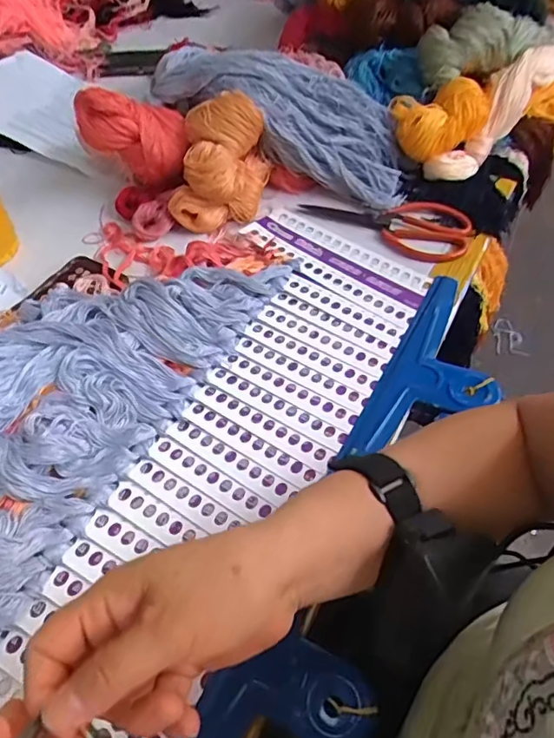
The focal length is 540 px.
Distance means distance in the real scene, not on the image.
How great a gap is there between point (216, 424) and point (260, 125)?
370 mm

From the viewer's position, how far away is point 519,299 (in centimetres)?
151.3

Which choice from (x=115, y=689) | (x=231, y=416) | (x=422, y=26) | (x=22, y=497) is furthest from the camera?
(x=422, y=26)

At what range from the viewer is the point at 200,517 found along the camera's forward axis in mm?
440

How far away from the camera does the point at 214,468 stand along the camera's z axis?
46.6cm

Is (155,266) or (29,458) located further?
(155,266)

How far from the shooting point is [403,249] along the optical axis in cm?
63.7

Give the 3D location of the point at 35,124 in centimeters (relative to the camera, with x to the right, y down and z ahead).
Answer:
(-35.7, -36.1, 80.0)

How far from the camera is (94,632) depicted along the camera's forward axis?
0.253 meters

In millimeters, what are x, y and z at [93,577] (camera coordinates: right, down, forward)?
(-139, 159, 411)

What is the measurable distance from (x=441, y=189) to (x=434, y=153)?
0.164 feet

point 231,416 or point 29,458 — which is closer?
point 29,458

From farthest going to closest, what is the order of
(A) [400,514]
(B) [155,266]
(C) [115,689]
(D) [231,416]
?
(B) [155,266] → (D) [231,416] → (A) [400,514] → (C) [115,689]

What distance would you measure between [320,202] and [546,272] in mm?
1083

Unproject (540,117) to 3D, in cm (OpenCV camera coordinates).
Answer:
(36.1, -34.5, 74.2)

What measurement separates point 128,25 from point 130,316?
82.7 cm

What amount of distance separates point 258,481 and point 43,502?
0.171 meters

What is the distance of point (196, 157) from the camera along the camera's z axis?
0.601 metres

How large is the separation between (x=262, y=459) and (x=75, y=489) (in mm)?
155

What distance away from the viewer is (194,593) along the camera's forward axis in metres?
0.247

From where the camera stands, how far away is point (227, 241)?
63.7 cm

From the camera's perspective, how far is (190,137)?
2.067 feet

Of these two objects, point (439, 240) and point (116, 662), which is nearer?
point (116, 662)
